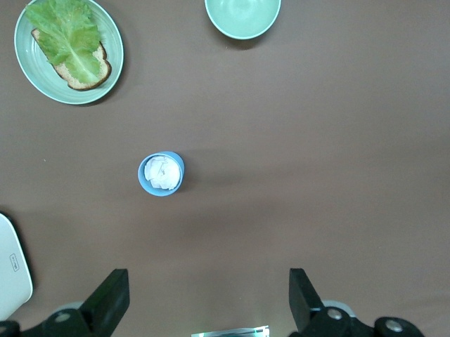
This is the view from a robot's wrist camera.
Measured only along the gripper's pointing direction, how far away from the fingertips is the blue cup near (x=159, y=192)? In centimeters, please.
about 33.5 cm
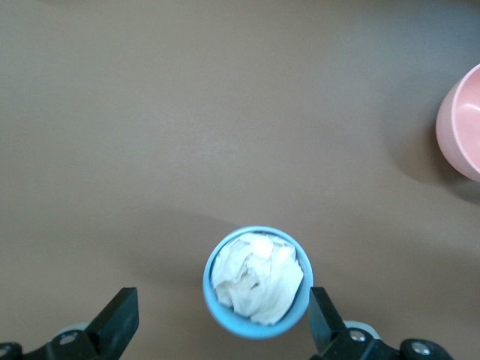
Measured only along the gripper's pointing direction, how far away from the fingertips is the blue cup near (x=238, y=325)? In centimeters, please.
about 5.1 cm
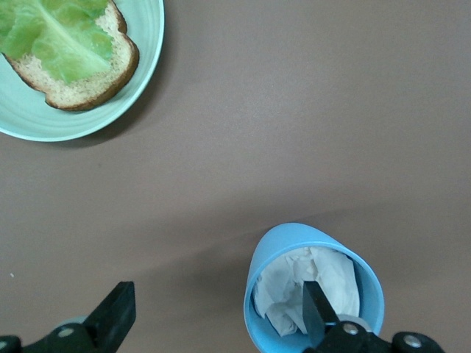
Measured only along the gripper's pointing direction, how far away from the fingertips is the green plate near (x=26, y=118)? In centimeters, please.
about 9.5 cm
